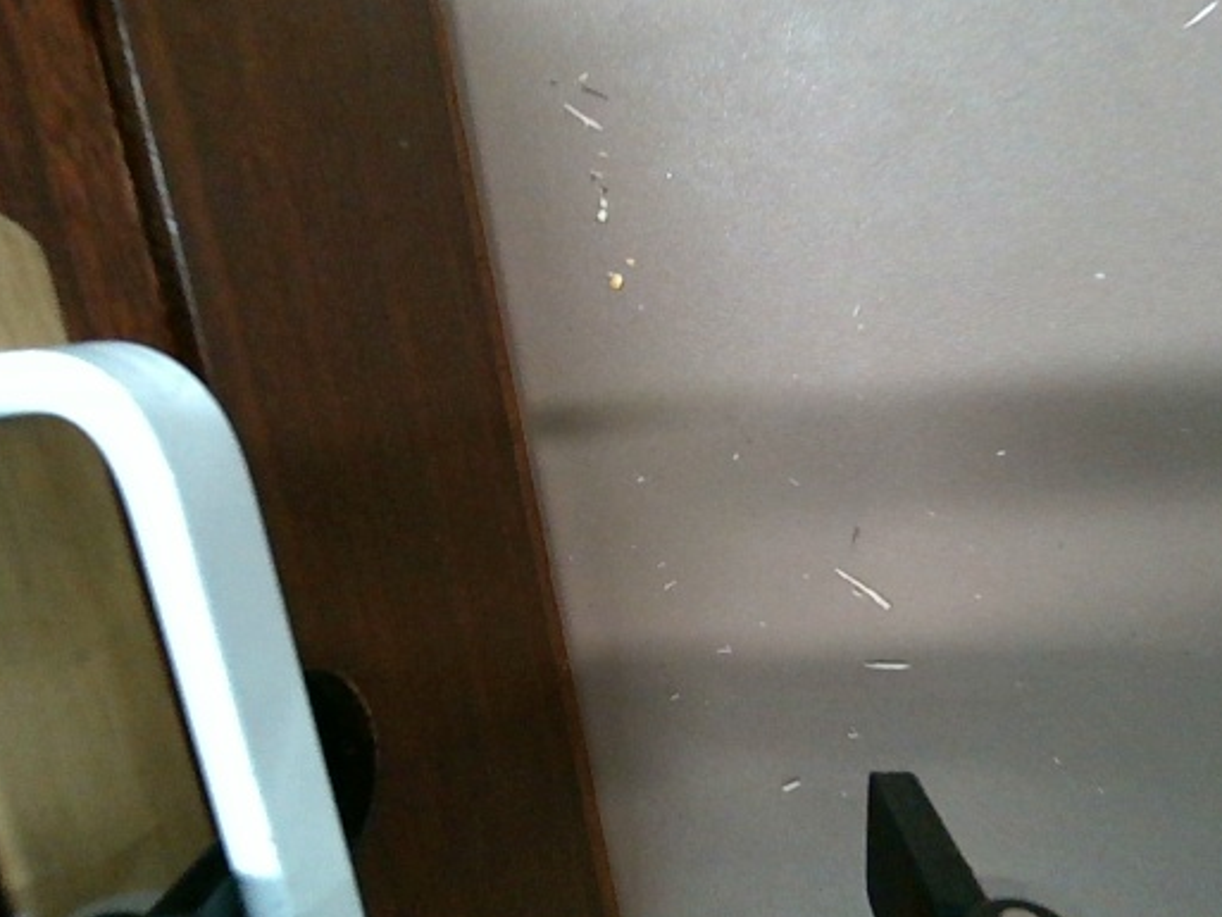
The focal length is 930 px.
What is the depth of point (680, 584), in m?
0.26
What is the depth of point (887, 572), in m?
0.24
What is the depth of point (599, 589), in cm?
26.8
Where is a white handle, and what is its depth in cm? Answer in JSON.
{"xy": [153, 420], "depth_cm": 10.7}
